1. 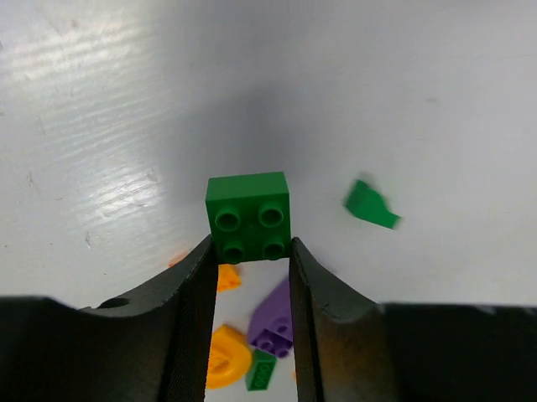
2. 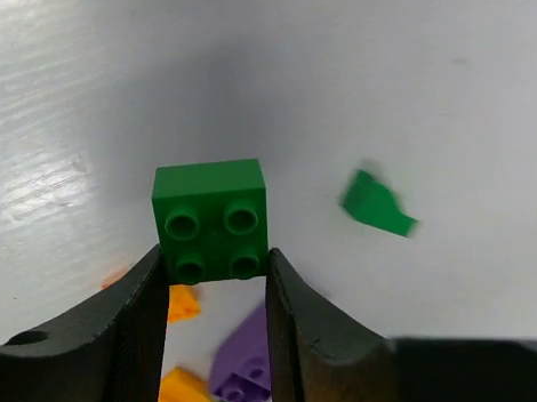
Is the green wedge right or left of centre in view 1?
Right.

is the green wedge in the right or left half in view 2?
Right.

